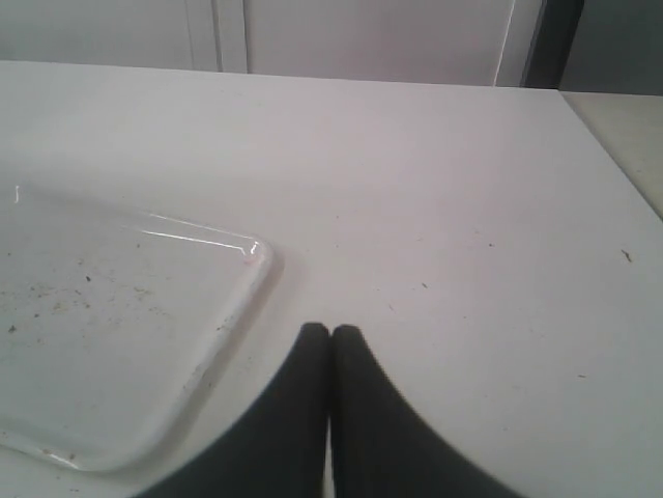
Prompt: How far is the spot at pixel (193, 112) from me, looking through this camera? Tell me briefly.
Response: It's about 60.0 centimetres away.

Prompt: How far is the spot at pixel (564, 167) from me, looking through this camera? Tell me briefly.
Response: It's about 51.9 centimetres away.

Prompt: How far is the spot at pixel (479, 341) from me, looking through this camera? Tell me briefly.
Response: It's about 32.9 centimetres away.

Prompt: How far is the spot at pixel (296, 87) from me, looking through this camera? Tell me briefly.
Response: It's about 67.3 centimetres away.

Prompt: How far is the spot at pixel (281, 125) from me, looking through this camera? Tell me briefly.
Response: It's about 57.9 centimetres away.

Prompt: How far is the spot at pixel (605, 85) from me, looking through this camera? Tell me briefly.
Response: It's about 95.7 centimetres away.

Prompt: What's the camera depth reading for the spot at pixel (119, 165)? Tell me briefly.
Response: 49.5 centimetres.

